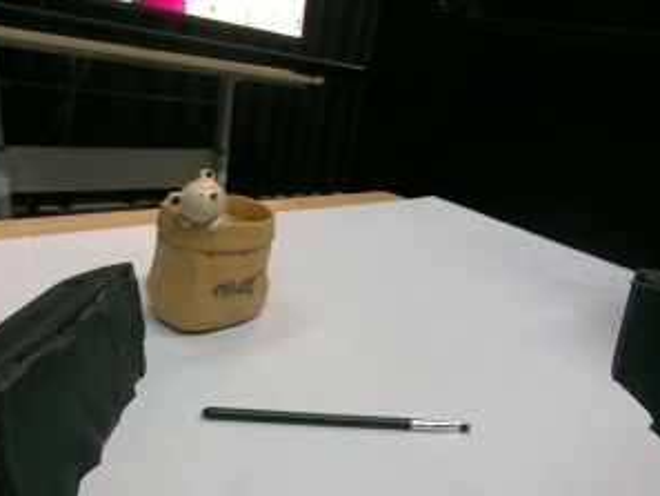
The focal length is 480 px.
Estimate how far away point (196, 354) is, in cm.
29.5
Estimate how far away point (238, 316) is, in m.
0.332
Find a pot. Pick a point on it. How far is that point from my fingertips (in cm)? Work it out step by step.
Where the fingertips would meet: pixel (377, 295), depth: about 11.2 cm
Pot: pixel (210, 268), depth: about 30.5 cm
Ahead = object depth - fingertip depth = 30.5 - 11.2 = 19.3 cm
Right of the fingertips: about -8.7 cm
Down from the fingertips: about -0.6 cm
Total distance = sqrt(ahead^2 + right^2 + down^2) = sqrt(19.3^2 + (-8.7)^2 + (-0.6)^2) = 21.2 cm
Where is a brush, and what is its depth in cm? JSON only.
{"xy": [334, 421], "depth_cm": 26.2}
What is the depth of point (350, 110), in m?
2.795
